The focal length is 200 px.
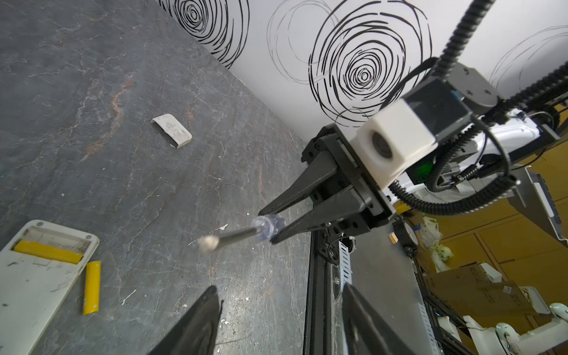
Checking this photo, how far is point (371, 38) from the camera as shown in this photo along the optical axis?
0.51 meters

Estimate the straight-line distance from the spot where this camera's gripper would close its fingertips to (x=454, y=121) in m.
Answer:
0.12

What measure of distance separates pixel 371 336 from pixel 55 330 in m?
0.25

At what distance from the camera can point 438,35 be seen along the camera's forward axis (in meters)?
0.49

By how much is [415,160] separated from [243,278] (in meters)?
0.27

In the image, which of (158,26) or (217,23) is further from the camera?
(217,23)

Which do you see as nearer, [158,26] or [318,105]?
[158,26]

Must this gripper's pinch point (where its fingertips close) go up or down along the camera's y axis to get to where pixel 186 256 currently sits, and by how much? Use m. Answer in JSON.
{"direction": "down", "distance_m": 0.041}

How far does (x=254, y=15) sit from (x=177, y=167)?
1.498ft

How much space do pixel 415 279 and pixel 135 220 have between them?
837 millimetres

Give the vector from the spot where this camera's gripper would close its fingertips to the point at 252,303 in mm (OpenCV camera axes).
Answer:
(-42, 113, 191)

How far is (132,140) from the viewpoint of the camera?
0.29m

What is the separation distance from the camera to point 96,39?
1.084 ft

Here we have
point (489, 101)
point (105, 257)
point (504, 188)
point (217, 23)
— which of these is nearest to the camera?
point (504, 188)

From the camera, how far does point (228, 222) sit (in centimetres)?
32.3

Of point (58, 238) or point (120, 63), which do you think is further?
point (120, 63)

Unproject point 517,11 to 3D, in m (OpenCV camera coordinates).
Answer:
(0.523, -0.351, 0.441)

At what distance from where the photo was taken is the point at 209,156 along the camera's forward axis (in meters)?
0.36

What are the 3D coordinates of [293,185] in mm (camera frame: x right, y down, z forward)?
(10, 4, 170)

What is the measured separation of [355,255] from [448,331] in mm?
453

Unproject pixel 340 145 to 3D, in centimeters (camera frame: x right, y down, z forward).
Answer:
(5.5, -3.1, 18.4)

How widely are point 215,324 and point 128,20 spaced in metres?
0.56

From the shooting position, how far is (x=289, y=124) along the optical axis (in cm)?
69.0

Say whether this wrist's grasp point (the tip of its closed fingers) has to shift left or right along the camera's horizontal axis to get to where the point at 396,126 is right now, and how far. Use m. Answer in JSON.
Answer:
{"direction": "right", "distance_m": 0.064}

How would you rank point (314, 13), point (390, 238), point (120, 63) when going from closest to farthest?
1. point (120, 63)
2. point (314, 13)
3. point (390, 238)

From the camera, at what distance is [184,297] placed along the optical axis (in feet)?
0.77

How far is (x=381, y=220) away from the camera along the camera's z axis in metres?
0.18
